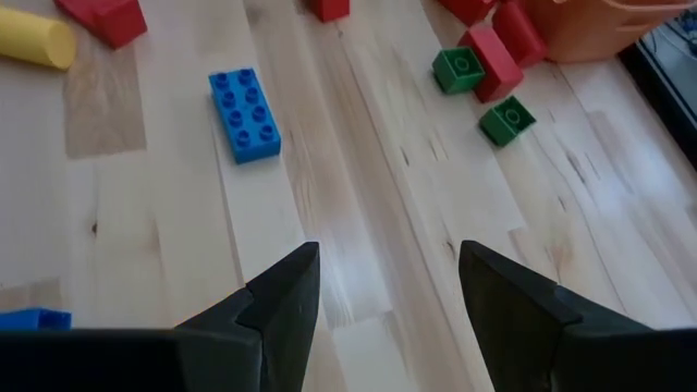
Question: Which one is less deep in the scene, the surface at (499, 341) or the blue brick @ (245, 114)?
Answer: surface at (499, 341)

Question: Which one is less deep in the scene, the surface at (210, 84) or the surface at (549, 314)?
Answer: surface at (549, 314)

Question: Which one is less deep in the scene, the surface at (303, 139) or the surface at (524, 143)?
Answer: surface at (303, 139)

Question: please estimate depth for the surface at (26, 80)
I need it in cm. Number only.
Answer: 23.3

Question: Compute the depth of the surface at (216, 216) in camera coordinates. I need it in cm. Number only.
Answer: 22.9

